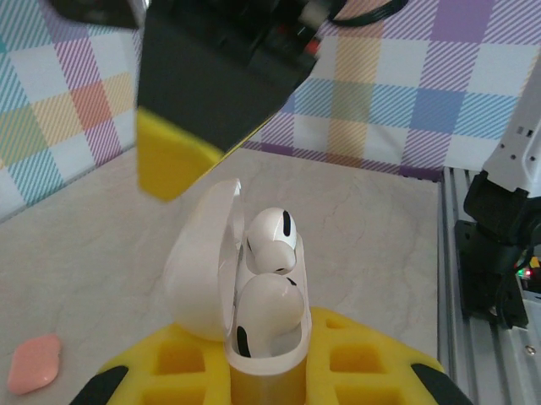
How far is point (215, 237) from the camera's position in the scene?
0.069 meters

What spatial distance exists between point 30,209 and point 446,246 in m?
0.731

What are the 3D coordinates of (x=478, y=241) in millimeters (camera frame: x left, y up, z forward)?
(-289, -52, 447)

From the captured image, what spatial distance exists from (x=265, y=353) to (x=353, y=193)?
1.980ft

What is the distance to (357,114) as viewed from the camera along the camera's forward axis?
746 mm

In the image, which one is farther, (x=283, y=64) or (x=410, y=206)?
(x=410, y=206)

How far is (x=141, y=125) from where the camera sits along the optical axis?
0.119 metres

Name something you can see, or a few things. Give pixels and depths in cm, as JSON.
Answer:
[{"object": "open white charging case", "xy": [265, 364], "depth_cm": 6.5}, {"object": "metal frame rail", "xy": [479, 354], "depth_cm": 36.8}]

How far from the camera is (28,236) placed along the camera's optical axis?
547 millimetres

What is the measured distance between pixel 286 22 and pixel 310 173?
0.591 metres

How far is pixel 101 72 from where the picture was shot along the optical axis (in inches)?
28.93

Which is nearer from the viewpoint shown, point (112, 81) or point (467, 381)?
point (467, 381)

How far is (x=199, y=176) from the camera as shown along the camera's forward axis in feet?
0.426

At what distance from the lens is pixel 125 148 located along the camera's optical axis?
0.846 meters

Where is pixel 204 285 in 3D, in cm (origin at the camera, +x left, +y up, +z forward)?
(1.1, -1.5, 6.1)

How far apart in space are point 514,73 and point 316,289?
0.544 meters

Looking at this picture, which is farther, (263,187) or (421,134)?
(421,134)

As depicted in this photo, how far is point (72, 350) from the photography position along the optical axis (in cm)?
37.7
